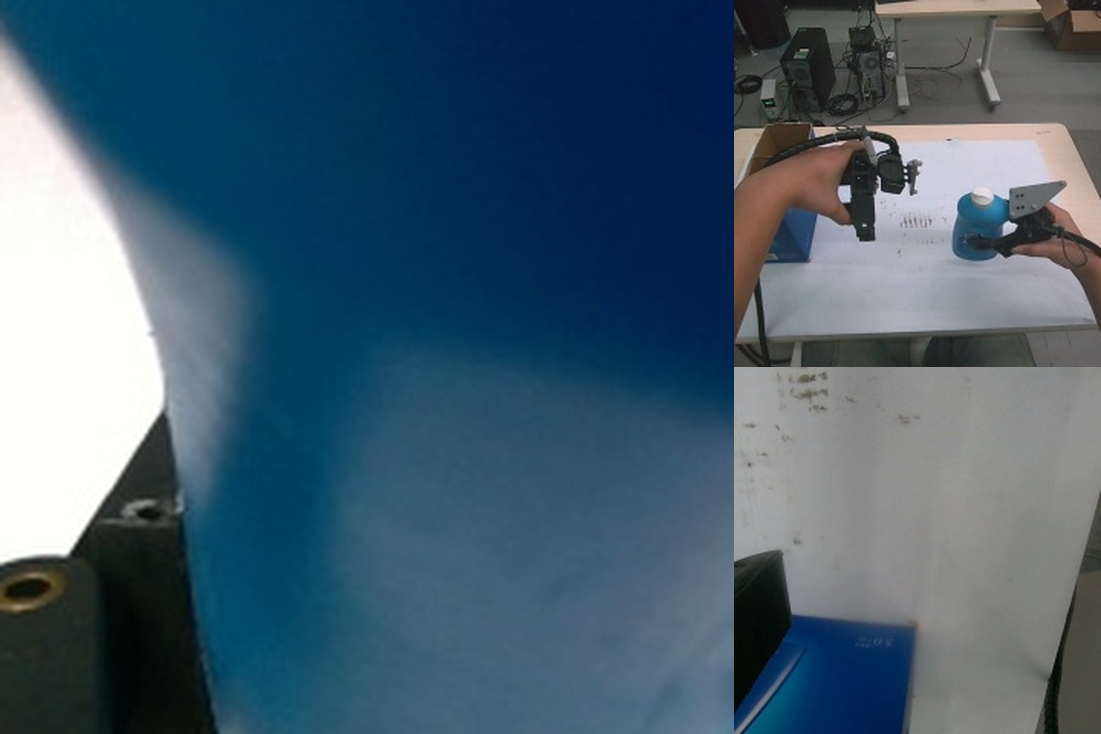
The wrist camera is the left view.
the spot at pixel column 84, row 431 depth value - 25.9 centimeters
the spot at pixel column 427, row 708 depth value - 6.5 centimeters
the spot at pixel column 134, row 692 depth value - 8.0 centimeters
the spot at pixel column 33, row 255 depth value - 31.1 centimeters
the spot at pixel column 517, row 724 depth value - 6.4 centimeters
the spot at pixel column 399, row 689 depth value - 6.4 centimeters
